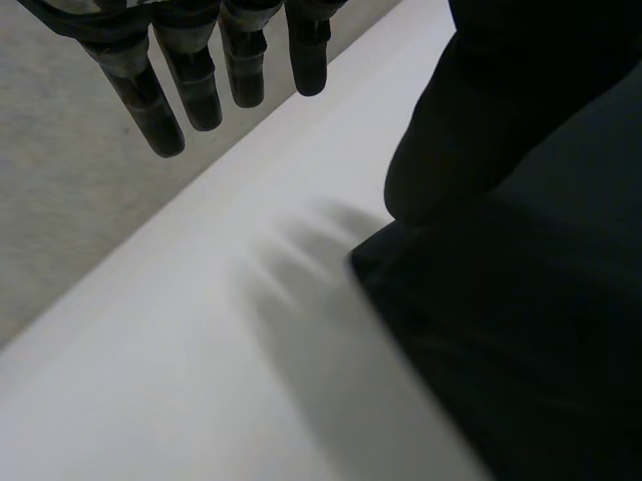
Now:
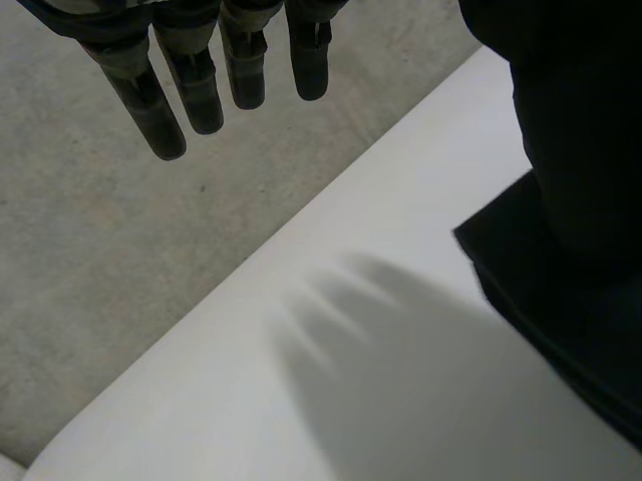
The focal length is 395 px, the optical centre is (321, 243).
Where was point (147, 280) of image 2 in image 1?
[74, 217]
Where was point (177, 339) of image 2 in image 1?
[105, 272]
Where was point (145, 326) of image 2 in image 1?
[74, 260]
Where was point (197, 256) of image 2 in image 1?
[122, 195]
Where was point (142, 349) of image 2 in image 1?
[73, 281]
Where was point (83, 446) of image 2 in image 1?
[20, 365]
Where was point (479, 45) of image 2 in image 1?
[399, 1]
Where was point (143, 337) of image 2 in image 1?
[73, 270]
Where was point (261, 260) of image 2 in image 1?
[185, 200]
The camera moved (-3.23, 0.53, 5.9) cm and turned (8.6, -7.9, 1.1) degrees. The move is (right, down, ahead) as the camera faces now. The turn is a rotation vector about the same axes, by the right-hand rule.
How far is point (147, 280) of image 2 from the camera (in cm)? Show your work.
Match in image 1: (74, 217)
Lens distortion: small
With the camera's turn undone = (74, 217) rotated by (-8.6, 7.9, -1.1) degrees = (144, 280)
Parallax in x = 144 - 147 = -3 px, too small to triangulate
Estimated depth ≈ 46.3 cm
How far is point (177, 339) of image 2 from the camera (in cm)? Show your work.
Match in image 1: (105, 272)
Lens distortion: small
With the camera's turn undone = (105, 272) rotated by (-8.6, 7.9, -1.1) degrees = (168, 333)
Parallax in x = 168 - 177 = -9 px, too small to triangulate
Estimated depth ≈ 44.1 cm
